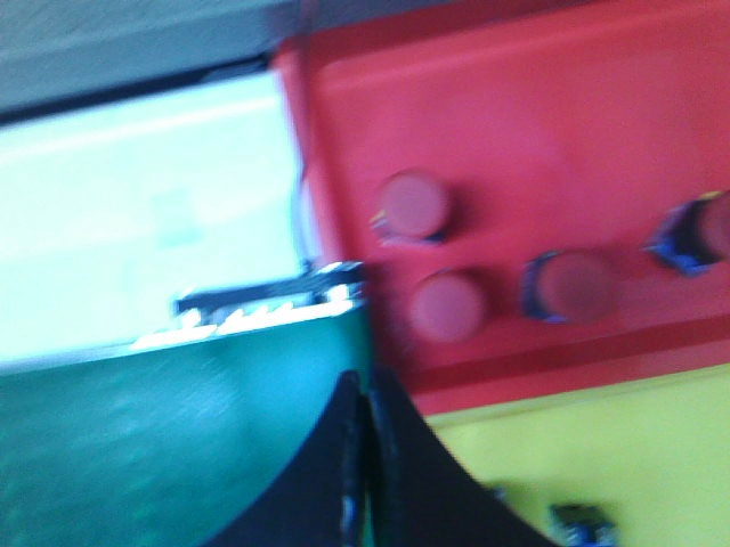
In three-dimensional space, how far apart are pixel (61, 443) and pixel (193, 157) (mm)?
Approximately 194 mm

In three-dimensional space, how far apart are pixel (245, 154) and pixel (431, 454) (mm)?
Approximately 332 mm

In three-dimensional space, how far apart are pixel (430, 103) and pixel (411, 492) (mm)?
Approximately 334 mm

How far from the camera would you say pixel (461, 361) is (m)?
Approximately 0.358 m

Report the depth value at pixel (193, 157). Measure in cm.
Approximately 38.7 cm

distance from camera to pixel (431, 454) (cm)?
Approximately 8.0 cm

